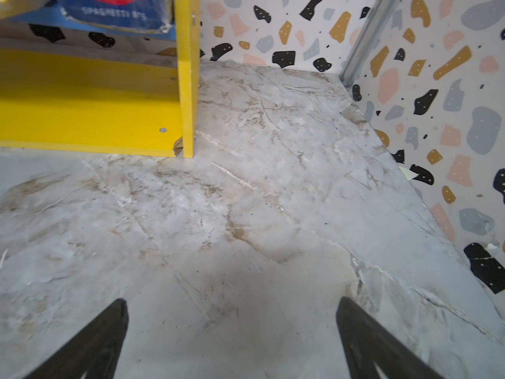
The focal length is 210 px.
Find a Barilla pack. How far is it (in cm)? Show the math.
Location: (139, 16)
Edge pixels: (65, 16), (172, 16)
Apparent size = 172 - 65 = 107 px
Physical size: about 6.8 cm
Depth = focal length * physical size / apparent size = 210 * 6.8 / 107 = 13.3 cm
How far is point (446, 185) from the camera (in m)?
0.335
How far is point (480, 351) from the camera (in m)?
0.199
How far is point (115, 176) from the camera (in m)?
0.253
